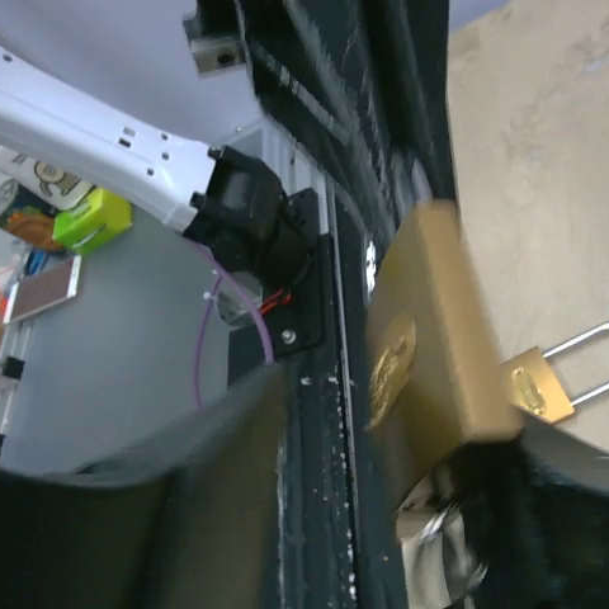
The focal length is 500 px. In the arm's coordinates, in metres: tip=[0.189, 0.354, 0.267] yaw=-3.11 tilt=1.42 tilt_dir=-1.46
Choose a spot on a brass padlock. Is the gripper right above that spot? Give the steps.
Brass padlock: pixel (533, 387)
Where the gripper would land: (532, 499)
Gap right in the picture ~ 0.016 m
Gap up in the picture ~ 0.073 m
Picture right, in the arm's axes = (cos(yaw), sin(yaw)) = (cos(-3.11), sin(-3.11)) = (-1.000, -0.032)
Picture up, in the arm's axes = (-sin(yaw), cos(yaw)) = (0.032, -1.000)
Move = gap right * picture right + gap up * picture up = 0.016 * (-1.000, -0.032) + 0.073 * (0.032, -1.000) = (-0.014, -0.074) m
New position = tip + move = (0.189, 0.354) + (-0.014, -0.074) = (0.175, 0.280) m
Distance to move = sqrt((-0.014)**2 + (-0.074)**2) = 0.075 m
Lined up (within 0.02 m)? 0.075 >= 0.02, so no
